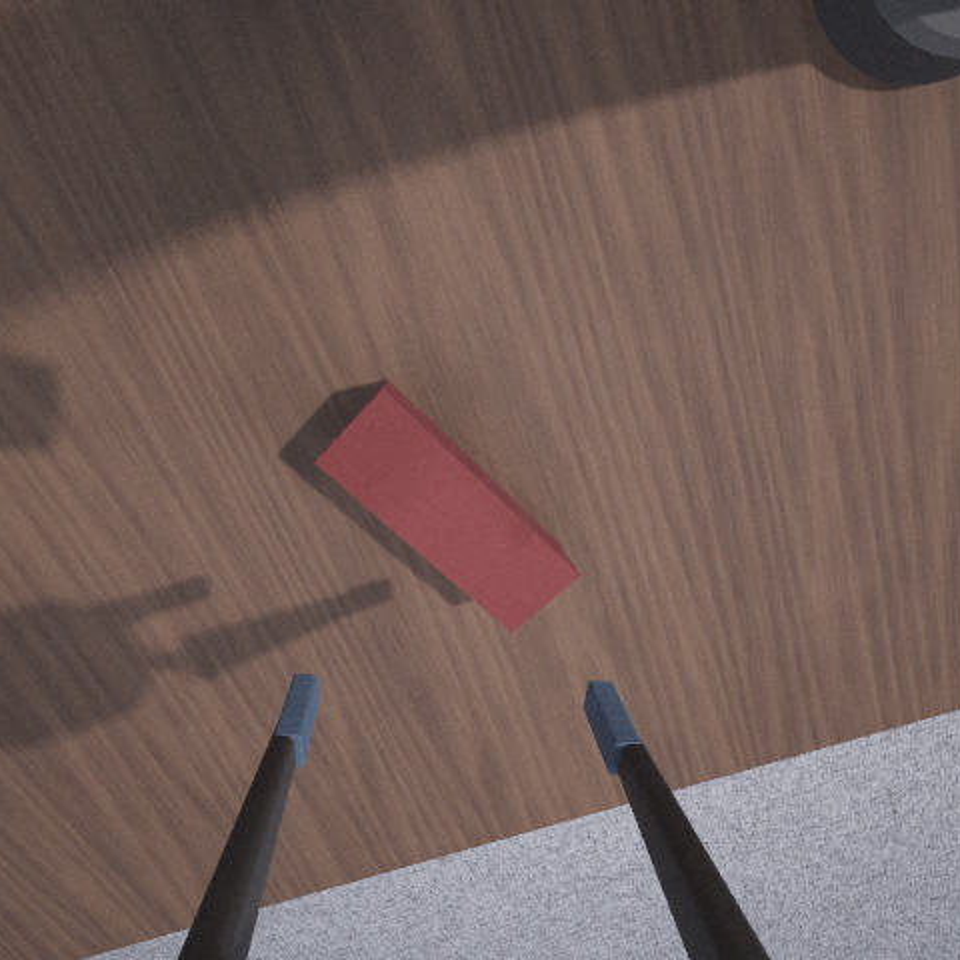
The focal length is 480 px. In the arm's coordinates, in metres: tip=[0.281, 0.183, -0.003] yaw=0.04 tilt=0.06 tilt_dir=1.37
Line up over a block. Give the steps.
Block: at (447, 509)
Where the gripper would land: (436, 548)
Gap right in the picture ~ 0.001 m
Gap up in the picture ~ 0.031 m
Picture right, in the arm's axes = (cos(yaw), sin(yaw)) = (cos(0.04), sin(0.04)) = (0.999, 0.040)
Picture up, in the arm's axes = (-sin(yaw), cos(yaw)) = (-0.040, 0.999)
Move = gap right * picture right + gap up * picture up = 0.001 * (0.999, 0.040) + 0.031 * (-0.040, 0.999) = (0.000, 0.031) m
New position = tip + move = (0.281, 0.183) + (0.000, 0.031) = (0.281, 0.214) m
Length of the move = sqrt(0.000**2 + 0.031**2) = 0.031 m
Already lined up (within 0.02 m)? 0.031 >= 0.02, so no
